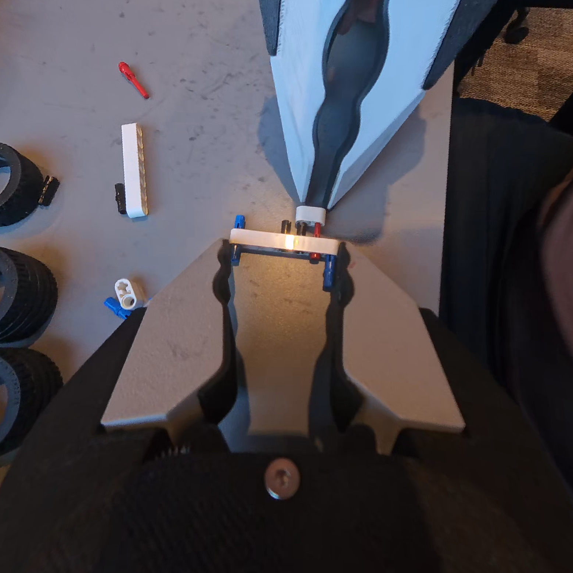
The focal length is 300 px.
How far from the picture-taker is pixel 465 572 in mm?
43

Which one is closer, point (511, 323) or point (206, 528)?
point (206, 528)

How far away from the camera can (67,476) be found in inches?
2.17

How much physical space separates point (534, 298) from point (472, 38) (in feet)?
0.875

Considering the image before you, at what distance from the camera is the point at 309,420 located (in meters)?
0.139

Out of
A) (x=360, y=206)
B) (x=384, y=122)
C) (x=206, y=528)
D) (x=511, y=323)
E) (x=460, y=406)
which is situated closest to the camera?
(x=206, y=528)

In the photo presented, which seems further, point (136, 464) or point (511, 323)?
point (511, 323)

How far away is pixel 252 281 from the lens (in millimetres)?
150

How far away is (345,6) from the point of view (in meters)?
0.104

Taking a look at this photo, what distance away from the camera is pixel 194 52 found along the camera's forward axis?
17.5cm

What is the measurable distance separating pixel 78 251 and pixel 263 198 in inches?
3.92

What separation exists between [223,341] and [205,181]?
4.36 inches

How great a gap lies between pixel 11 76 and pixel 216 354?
22.4 centimetres

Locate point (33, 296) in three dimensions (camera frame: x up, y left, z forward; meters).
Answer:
(-0.004, 0.114, 0.133)

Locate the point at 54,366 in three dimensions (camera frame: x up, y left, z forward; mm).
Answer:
(-36, 107, 138)

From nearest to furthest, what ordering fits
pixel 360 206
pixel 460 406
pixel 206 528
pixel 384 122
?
pixel 206 528 → pixel 460 406 → pixel 384 122 → pixel 360 206

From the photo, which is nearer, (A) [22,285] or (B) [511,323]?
(A) [22,285]

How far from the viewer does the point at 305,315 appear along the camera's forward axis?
0.485 feet

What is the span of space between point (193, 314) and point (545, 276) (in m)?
0.231

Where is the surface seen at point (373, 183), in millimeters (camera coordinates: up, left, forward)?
(57, -48, 161)

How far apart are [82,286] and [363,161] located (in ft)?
0.493

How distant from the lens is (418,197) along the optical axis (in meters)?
0.160

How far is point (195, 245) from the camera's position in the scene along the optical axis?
15.3 cm
